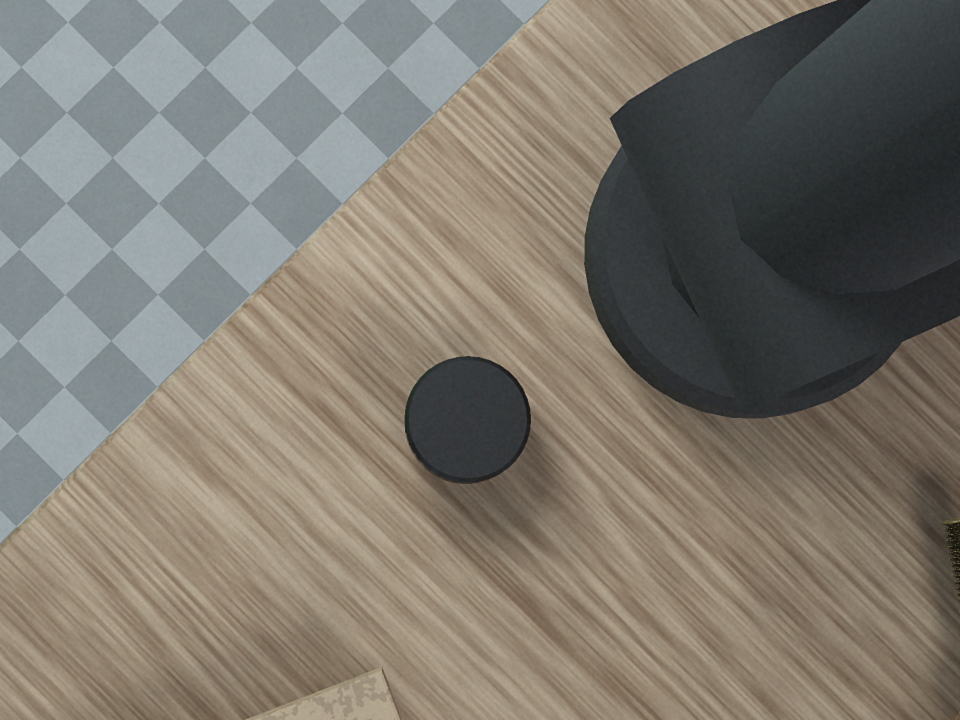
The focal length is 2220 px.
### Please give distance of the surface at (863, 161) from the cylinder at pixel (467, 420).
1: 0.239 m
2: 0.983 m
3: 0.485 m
1

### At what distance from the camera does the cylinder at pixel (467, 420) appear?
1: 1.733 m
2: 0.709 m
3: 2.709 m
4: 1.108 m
2

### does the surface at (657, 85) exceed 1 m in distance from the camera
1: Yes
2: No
2

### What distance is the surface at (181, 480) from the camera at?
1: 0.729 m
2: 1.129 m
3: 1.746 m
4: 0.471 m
1

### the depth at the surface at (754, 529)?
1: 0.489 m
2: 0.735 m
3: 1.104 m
2

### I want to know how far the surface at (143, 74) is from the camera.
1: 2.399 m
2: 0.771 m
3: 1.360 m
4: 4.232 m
3

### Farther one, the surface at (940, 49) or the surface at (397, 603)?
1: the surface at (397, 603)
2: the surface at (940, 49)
1

